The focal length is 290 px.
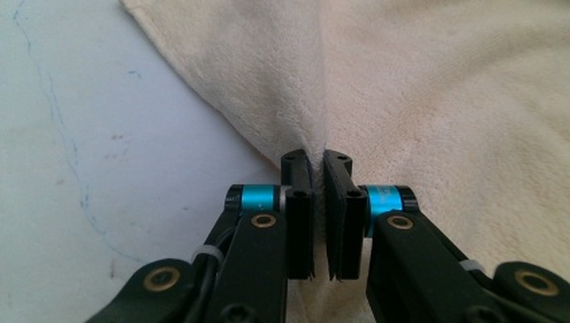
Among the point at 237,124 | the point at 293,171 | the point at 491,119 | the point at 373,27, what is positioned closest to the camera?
the point at 293,171

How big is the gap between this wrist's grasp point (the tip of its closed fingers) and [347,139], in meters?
0.021

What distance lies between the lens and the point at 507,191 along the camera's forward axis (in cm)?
10.6

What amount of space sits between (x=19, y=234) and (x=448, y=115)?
0.580ft

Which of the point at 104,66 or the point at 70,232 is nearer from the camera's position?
the point at 70,232

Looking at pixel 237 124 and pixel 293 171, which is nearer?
pixel 293 171

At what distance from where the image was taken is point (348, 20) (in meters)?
0.165

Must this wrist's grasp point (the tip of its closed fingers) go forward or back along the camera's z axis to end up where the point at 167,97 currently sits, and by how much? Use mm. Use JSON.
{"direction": "forward", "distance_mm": 21}

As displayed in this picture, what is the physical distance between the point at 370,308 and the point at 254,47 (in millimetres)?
115

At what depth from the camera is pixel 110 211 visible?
0.108 metres

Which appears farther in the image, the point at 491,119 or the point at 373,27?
the point at 373,27

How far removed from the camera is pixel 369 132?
0.383ft

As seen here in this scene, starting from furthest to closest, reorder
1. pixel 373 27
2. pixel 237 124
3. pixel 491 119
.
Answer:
pixel 373 27, pixel 491 119, pixel 237 124

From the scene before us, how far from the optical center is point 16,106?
0.403 feet

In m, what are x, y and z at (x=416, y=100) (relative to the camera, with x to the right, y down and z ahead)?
(0.061, -0.028, 0.134)

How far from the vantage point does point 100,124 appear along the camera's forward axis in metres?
0.124

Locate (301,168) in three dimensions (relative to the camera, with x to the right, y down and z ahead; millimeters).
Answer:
(6, 3, 91)

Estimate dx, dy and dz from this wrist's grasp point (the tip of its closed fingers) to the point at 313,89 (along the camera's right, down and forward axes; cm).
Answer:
(0.2, -3.7, 1.2)

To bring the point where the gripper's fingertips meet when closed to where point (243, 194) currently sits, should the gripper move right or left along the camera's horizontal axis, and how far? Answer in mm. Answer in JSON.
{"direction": "left", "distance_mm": 22}

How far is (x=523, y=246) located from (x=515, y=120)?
0.071m

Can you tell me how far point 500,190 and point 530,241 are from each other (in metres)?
0.019

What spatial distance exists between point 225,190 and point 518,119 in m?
0.140

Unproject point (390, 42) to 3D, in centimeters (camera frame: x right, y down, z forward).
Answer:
(6.0, -6.6, 16.2)

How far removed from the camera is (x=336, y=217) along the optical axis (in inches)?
3.20

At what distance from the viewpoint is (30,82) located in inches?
5.08

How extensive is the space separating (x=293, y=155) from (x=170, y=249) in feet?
0.184

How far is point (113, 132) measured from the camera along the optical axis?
0.123 metres
